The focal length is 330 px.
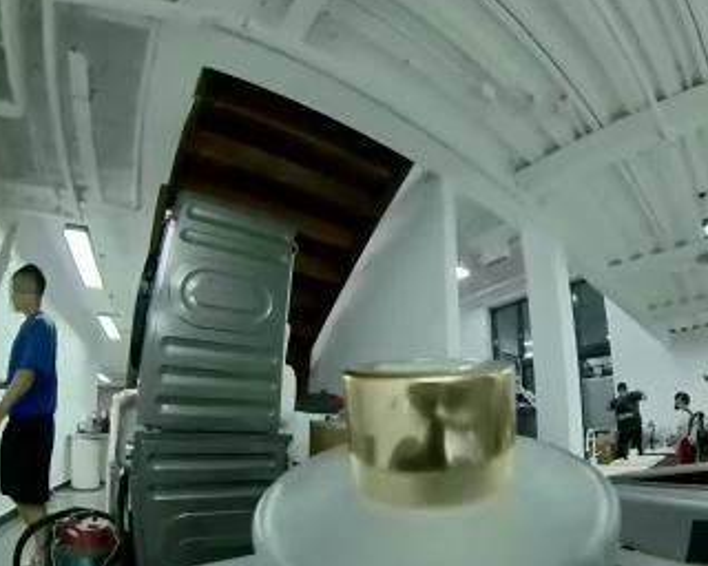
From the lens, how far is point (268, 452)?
3.371 feet

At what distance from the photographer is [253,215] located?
1306 millimetres

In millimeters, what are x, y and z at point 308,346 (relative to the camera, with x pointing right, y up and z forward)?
(-374, -495, 2715)

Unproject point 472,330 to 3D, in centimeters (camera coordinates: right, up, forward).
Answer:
(196.6, -74.0, 533.3)

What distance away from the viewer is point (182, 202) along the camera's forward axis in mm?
1183

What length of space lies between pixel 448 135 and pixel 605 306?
489.8 cm

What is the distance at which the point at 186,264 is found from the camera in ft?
3.688

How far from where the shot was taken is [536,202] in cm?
210.5

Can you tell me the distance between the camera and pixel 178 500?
83.6 cm

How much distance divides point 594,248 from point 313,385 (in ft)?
9.332

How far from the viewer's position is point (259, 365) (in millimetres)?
1129

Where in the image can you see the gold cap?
[432,425]

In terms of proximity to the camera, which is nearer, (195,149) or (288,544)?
(288,544)

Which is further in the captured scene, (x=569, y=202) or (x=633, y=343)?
(x=633, y=343)

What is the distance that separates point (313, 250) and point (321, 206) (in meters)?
0.322

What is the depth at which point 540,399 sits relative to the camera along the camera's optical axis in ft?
5.742

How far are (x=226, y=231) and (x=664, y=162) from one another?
2.539 metres

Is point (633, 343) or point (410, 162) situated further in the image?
point (633, 343)
